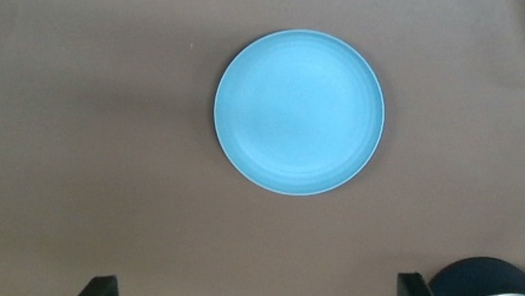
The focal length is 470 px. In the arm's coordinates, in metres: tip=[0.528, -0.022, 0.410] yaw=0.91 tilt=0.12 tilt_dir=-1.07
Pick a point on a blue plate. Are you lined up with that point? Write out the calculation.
Blue plate: at (300, 111)
Spot straight below the gripper: (295, 80)
Error right in the image ≈ 0.007 m
Error up in the image ≈ -0.039 m
Image right, in the arm's axes = (cos(yaw), sin(yaw)) = (cos(0.91), sin(0.91)) = (0.614, 0.790)
Image up, in the arm's axes = (-sin(yaw), cos(yaw)) = (-0.790, 0.614)
Move = error right × image right + error up × image up = 0.007 × (0.614, 0.790) + (-0.039) × (-0.790, 0.614) = (0.035, -0.018) m
Target = tip + move = (0.528, -0.022) + (0.035, -0.018) = (0.563, -0.040) m
Distance to move = √(0.035² + (-0.018)²) = 0.039 m
Lined up (within 0.02 m)? 0.039 ≥ 0.02, so no
